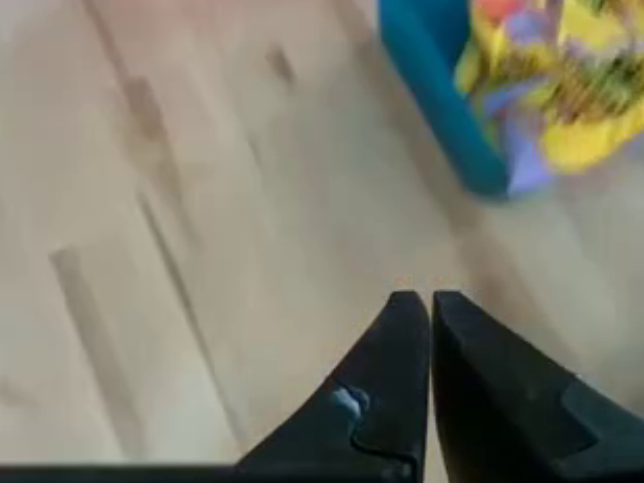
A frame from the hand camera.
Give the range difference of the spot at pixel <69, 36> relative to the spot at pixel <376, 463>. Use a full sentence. Relative to the camera, the spot at pixel <69, 36> is deeper than the spot at pixel <376, 463> by 267 millimeters.
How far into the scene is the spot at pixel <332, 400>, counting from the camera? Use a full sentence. Looking through the camera, the spot at pixel <332, 400> is about 70 millimeters away.
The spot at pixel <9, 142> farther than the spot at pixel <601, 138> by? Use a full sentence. The additional distance from the camera to the spot at pixel <9, 142>, beyond the spot at pixel <601, 138>, is 64 millimeters.
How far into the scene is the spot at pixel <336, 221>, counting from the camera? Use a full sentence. The spot at pixel <336, 221> appears at a camera distance of 306 millimeters.
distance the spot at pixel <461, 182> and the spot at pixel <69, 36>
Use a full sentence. The real-world distance between the spot at pixel <461, 182> and the spot at pixel <69, 36> is approximately 196 millimeters.
